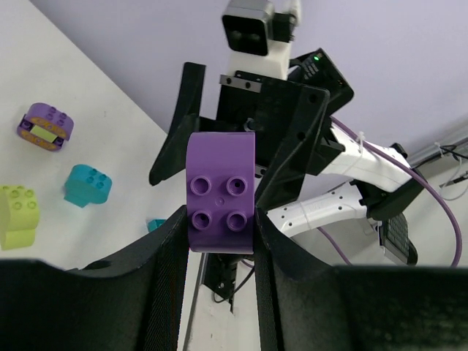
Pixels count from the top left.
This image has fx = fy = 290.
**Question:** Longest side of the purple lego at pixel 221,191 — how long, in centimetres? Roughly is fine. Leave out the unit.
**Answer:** 6

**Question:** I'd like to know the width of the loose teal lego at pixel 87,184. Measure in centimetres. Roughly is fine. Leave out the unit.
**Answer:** 6

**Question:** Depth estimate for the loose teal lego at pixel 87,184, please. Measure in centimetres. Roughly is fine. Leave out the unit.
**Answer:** 41

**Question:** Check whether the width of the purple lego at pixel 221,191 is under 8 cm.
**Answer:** Yes.

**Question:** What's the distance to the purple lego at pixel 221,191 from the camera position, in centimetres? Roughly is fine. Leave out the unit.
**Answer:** 13

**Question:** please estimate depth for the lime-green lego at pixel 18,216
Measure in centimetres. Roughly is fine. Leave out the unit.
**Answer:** 34

